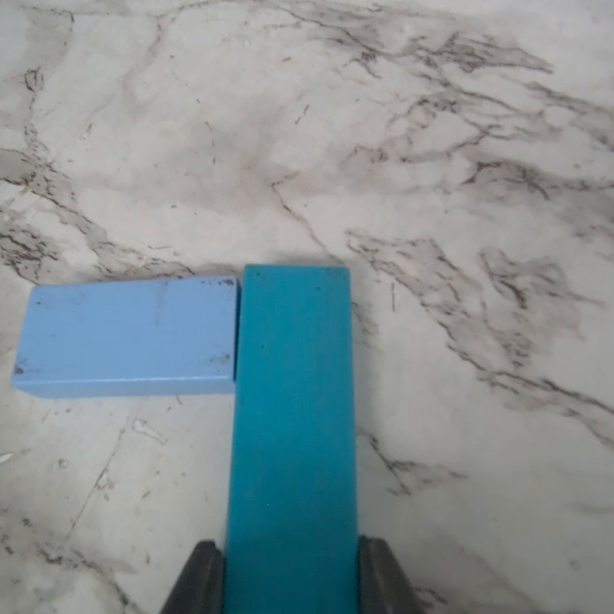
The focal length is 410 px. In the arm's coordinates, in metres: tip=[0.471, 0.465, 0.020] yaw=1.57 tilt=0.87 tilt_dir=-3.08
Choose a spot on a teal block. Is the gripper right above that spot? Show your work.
Teal block: pixel (291, 417)
Where the gripper would land: (282, 568)
Error right in the image ≈ 0.003 m
Error up in the image ≈ 0.031 m
Image right, in the arm's axes = (cos(yaw), sin(yaw)) = (cos(1.57), sin(1.57)) = (0.001, 1.000)
Image up, in the arm's axes = (-sin(yaw), cos(yaw)) = (-1.000, 0.001)
Move = error right × image right + error up × image up = 0.003 × (0.001, 1.000) + 0.031 × (-1.000, 0.001) = (-0.031, 0.003) m
Target = tip + move = (0.471, 0.465) + (-0.031, 0.003) = (0.440, 0.468) m
Length of the move = √((-0.031)² + 0.003²) = 0.031 m
Lined up (within 0.02 m)? 0.031 ≥ 0.02, so no
